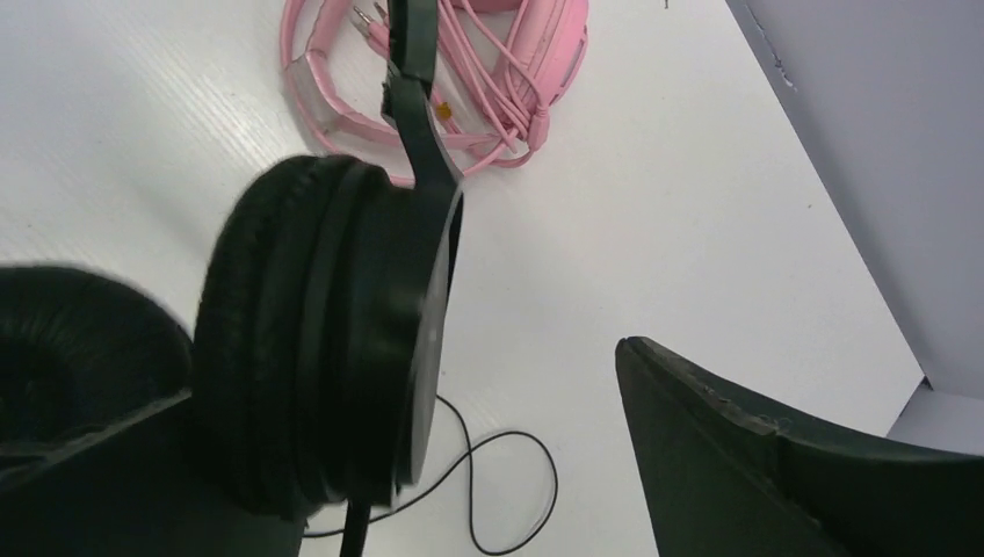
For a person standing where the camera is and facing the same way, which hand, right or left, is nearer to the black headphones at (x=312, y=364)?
left
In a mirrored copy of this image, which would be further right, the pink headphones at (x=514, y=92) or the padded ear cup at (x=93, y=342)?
the padded ear cup
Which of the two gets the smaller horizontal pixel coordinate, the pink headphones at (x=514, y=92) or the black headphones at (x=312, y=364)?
the black headphones
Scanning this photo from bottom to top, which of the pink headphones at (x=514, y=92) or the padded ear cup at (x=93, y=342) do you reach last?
the pink headphones
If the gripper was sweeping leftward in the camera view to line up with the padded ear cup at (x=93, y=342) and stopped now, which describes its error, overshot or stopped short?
stopped short
